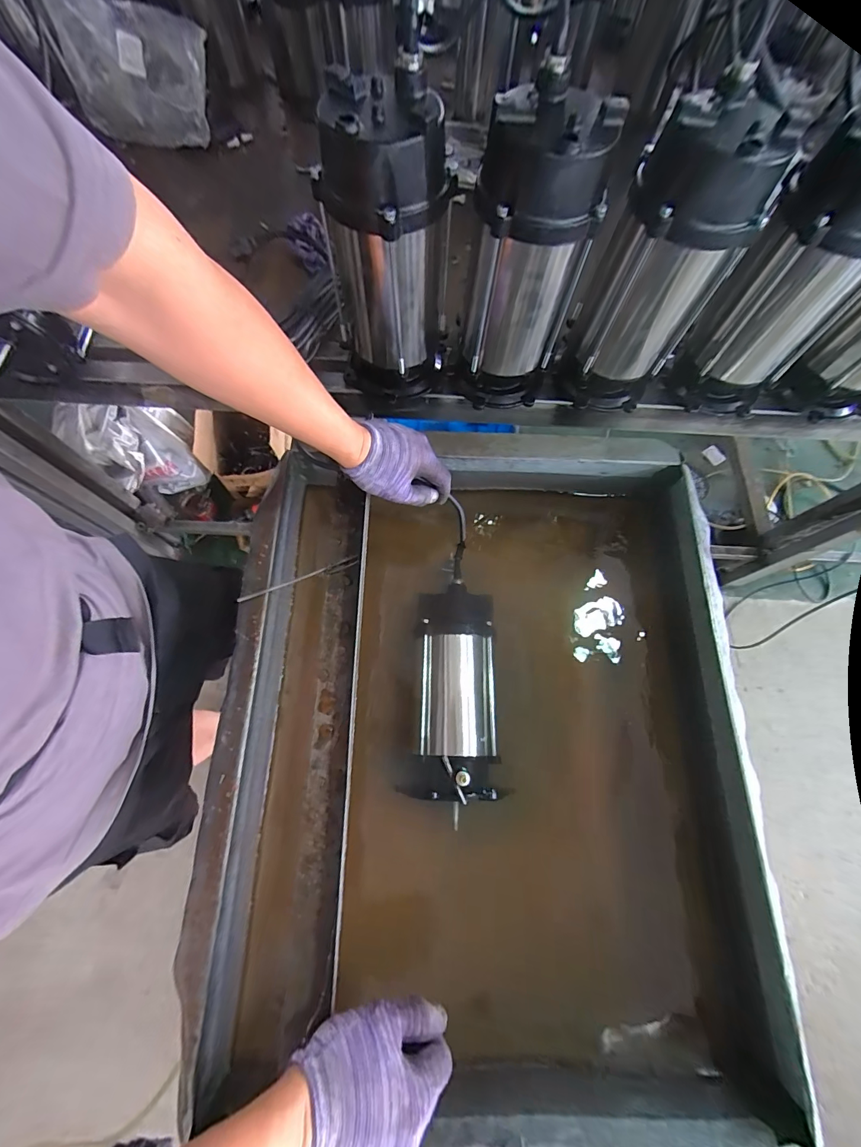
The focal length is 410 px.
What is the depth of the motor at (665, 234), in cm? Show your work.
Endpoints: (759, 68), (560, 389)
Real size ≈ 44.1 cm
Size in the image = √((759 - 560)² + (389 - 68)²) = 378 px
Distance = focal length × real size / size in the image = 410 × 44.1 / 378 = 47.8 cm
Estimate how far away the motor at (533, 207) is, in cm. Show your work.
Endpoints: (568, 56), (491, 404)
Real size ≈ 41.8 cm
Size in the image = √((568 - 491)² + (404 - 56)²) = 356 px
Distance = focal length × real size / size in the image = 410 × 41.8 / 356 = 48.1 cm
